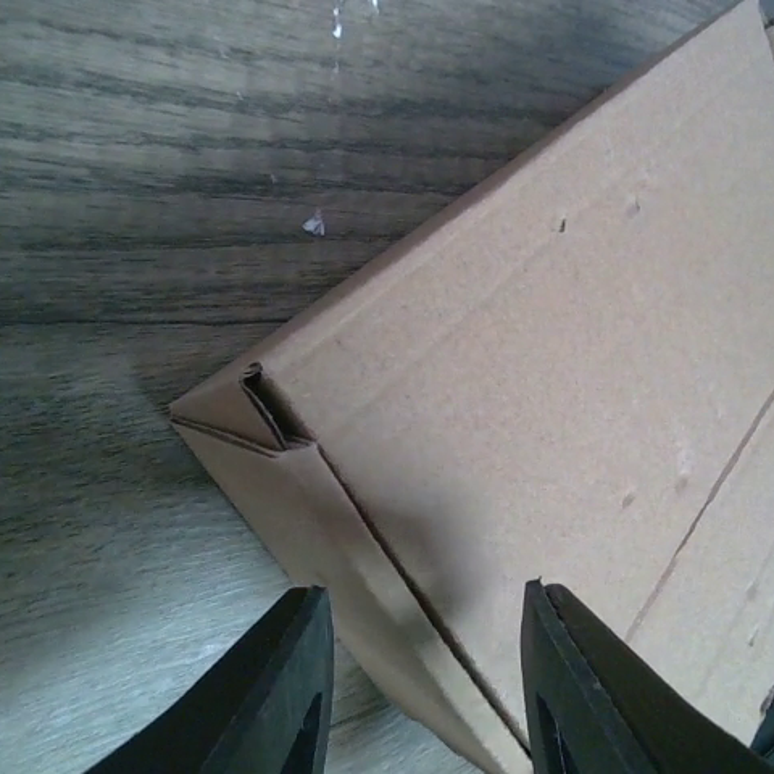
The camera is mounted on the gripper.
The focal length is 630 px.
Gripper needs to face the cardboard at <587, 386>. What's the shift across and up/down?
3.1 cm to the right, then 2.1 cm up

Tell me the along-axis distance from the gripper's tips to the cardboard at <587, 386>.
4.1 cm

